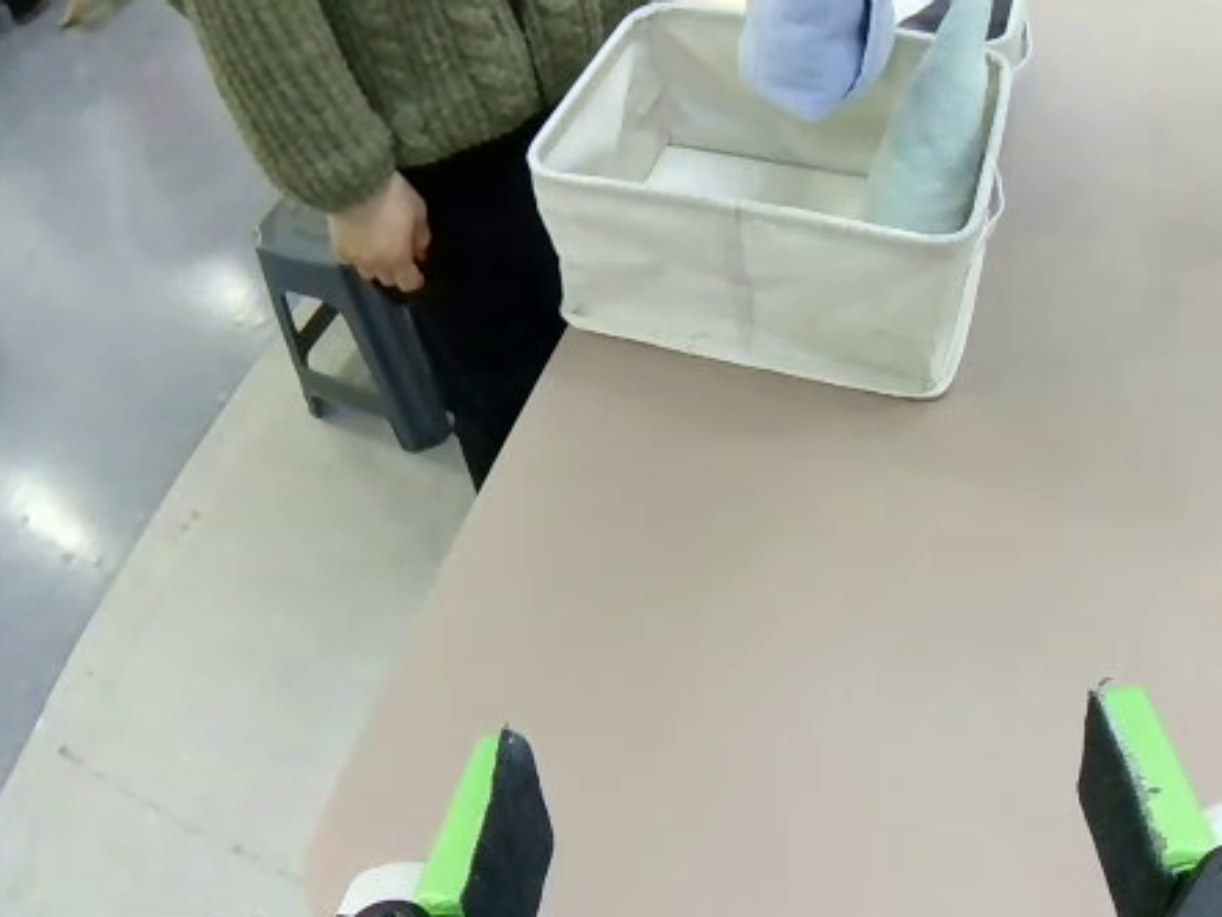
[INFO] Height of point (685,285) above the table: 65 mm.
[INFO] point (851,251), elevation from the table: 123 mm.
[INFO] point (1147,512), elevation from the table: 0 mm.
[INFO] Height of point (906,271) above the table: 114 mm.
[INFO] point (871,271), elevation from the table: 109 mm.
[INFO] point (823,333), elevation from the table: 47 mm.
